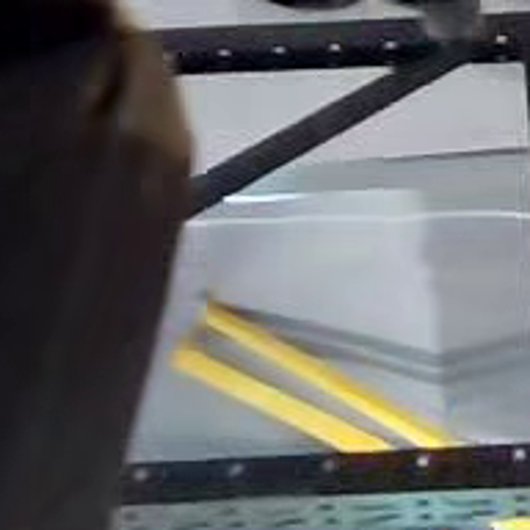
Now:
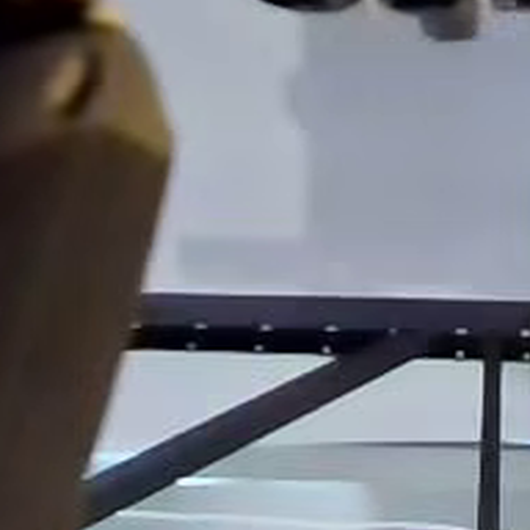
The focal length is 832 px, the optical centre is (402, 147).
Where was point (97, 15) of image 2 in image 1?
on the gripper
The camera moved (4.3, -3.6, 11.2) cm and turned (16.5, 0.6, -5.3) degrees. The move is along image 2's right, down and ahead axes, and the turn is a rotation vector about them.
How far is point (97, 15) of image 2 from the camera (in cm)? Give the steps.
Match in image 1: it moves with the camera, so can't triangulate
Depth by eye ≈ 6.6 cm
